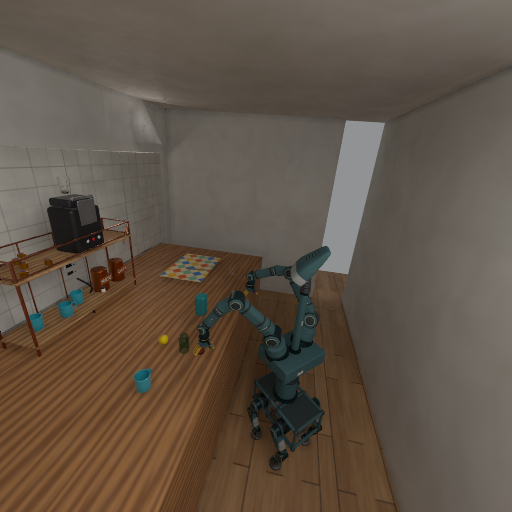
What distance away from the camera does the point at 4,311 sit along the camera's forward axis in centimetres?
178.6

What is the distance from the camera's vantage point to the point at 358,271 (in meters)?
3.460

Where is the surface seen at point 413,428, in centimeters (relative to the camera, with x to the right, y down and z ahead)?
(106.4, 116.6, 166.5)

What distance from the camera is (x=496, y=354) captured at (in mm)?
1118

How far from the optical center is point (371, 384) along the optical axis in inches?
97.07

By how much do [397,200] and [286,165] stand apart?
64.39 inches

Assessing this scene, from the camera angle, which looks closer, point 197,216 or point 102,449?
point 102,449

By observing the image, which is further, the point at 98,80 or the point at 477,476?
the point at 98,80

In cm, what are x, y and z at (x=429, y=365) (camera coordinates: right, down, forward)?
(111.8, 70.6, 158.8)

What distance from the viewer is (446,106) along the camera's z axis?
5.943 ft

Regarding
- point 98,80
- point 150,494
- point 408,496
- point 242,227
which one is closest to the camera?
point 150,494

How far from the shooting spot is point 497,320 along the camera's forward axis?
1137 mm

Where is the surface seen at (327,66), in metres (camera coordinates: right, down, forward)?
(0.430, -1.139, 1.481)

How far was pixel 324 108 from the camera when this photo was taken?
2668mm

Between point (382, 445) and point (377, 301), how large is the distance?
1.254 meters

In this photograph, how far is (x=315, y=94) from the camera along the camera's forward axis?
213.3cm

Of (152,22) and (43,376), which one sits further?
(43,376)

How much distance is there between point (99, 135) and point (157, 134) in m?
1.106

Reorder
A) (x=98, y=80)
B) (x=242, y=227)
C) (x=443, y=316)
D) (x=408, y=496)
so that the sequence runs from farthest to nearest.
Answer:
(x=242, y=227)
(x=98, y=80)
(x=408, y=496)
(x=443, y=316)

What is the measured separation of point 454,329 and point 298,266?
0.954 m

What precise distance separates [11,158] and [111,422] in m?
1.846

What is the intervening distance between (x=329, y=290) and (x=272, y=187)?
214.7 centimetres

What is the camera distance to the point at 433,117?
1.978 metres
